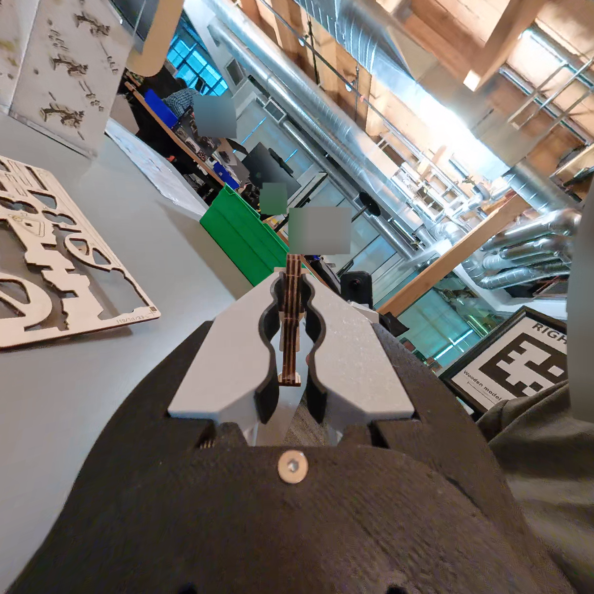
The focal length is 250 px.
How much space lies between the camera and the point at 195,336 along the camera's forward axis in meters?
0.088

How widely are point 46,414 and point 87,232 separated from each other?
0.147 meters

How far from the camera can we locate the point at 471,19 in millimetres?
2366

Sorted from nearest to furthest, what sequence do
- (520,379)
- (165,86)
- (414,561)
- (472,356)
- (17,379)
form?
(414,561) < (17,379) < (520,379) < (472,356) < (165,86)

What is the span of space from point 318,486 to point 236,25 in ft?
24.298

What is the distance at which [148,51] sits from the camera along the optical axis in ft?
1.206

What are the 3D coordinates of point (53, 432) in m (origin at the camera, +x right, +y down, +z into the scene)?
(-0.104, 0.058, 0.106)

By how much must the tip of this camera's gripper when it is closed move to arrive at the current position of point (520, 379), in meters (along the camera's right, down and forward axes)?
(0.539, 0.213, 0.448)

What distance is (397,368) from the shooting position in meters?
0.076

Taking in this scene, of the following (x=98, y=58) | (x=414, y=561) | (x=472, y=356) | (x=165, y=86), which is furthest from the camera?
(x=165, y=86)

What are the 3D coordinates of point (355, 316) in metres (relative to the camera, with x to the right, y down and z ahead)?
(0.023, 0.008, 0.098)

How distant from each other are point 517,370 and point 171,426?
0.812m

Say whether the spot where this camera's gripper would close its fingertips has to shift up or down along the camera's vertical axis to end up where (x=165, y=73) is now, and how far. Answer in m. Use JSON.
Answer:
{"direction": "up", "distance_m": 2.324}

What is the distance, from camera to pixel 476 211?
11.552 feet

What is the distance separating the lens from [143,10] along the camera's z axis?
0.338m

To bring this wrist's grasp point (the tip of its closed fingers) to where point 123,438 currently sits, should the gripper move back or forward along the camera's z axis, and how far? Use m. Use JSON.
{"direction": "back", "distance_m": 0.094}

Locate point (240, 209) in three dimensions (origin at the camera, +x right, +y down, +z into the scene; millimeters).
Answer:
(-118, -183, 523)

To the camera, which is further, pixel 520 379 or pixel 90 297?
pixel 520 379

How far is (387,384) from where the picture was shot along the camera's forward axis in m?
0.071

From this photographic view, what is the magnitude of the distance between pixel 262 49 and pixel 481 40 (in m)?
4.136

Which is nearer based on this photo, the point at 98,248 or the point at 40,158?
the point at 98,248

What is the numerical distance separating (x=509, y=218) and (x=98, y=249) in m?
3.496

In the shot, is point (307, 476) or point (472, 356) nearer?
point (307, 476)

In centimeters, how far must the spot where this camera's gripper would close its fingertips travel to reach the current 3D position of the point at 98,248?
16.2

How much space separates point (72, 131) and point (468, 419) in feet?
1.523

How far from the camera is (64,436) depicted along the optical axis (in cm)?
10.8

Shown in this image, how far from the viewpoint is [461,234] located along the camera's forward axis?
3692mm
